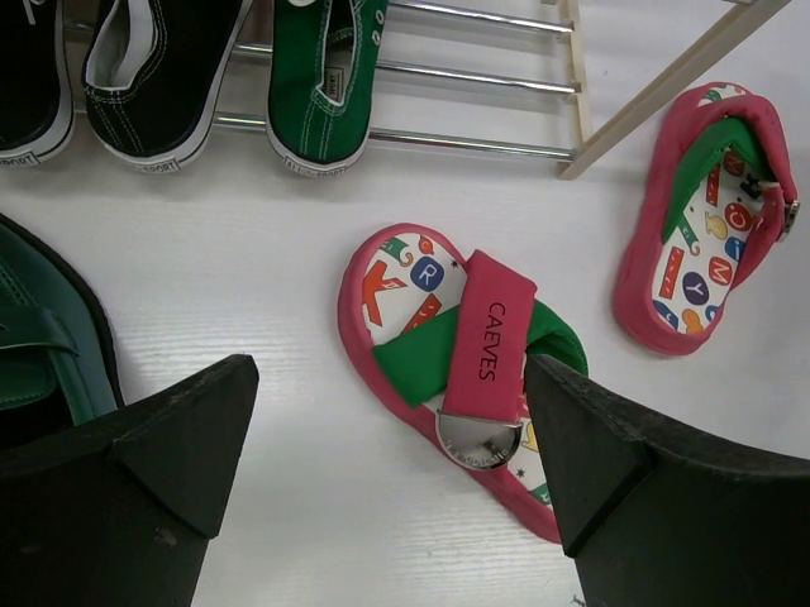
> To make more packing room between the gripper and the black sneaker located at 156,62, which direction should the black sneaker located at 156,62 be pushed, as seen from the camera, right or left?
left
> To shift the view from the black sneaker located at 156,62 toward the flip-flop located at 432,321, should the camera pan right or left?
right
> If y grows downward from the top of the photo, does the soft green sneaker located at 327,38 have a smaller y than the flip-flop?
yes
